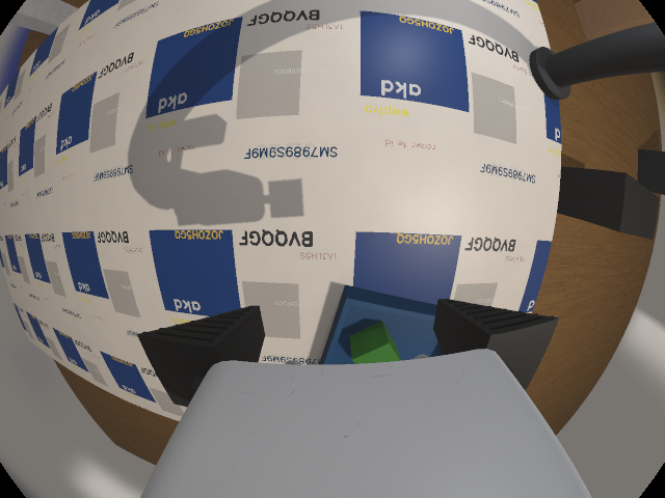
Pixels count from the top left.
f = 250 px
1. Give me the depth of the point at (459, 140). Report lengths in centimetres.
25.3 centimeters
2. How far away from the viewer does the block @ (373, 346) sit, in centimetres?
28.0 centimeters
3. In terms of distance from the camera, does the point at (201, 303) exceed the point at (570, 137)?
No
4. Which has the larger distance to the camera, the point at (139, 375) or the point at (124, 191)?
The point at (139, 375)
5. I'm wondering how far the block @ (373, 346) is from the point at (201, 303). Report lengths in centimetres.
24.6 centimeters
